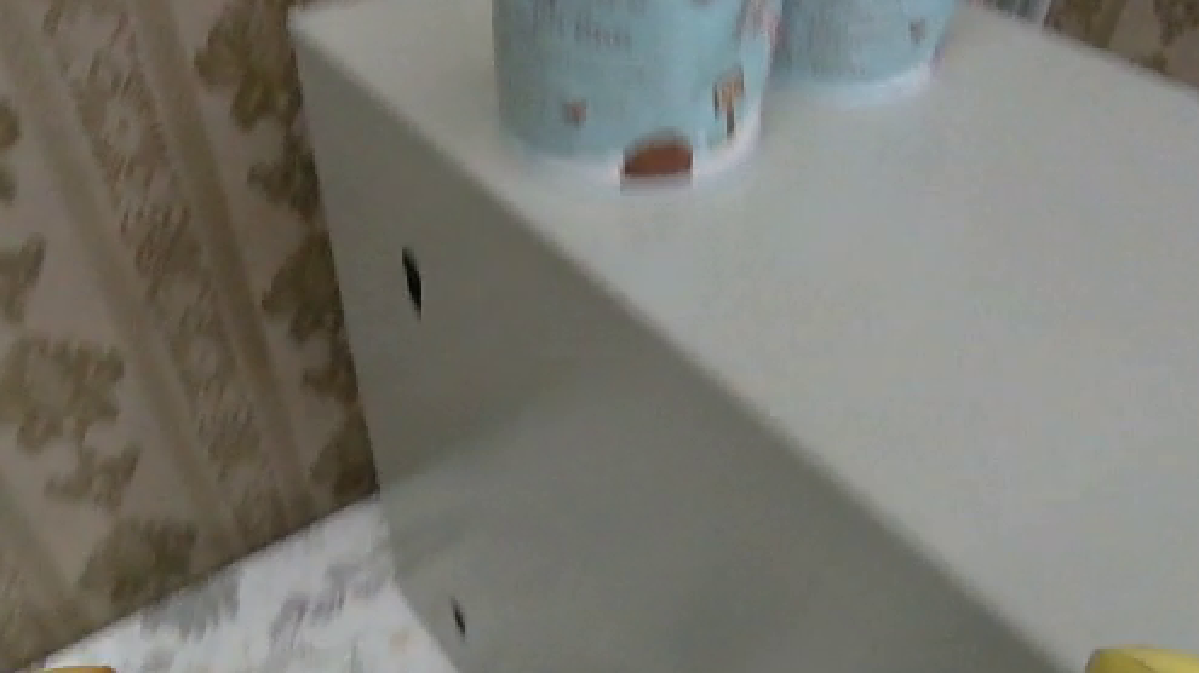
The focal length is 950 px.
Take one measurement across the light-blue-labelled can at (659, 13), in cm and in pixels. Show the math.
True size ≈ 7.1 cm
Endpoints: (492, 13), (778, 13)
Apparent size = 778 − 492 = 286 px
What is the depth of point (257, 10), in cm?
40.9
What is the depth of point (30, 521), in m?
0.488
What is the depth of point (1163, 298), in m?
0.219
